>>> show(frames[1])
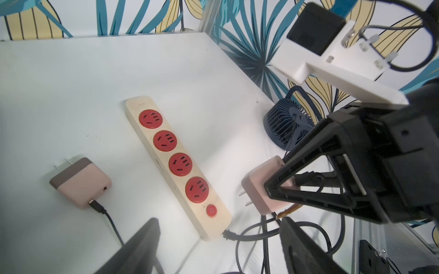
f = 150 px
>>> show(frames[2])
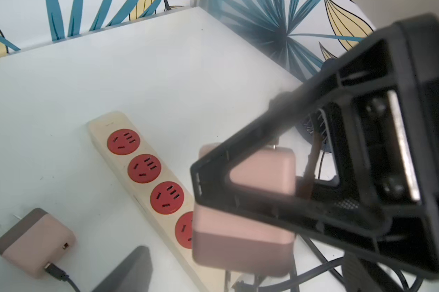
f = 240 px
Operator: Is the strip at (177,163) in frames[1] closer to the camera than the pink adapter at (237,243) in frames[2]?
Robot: no
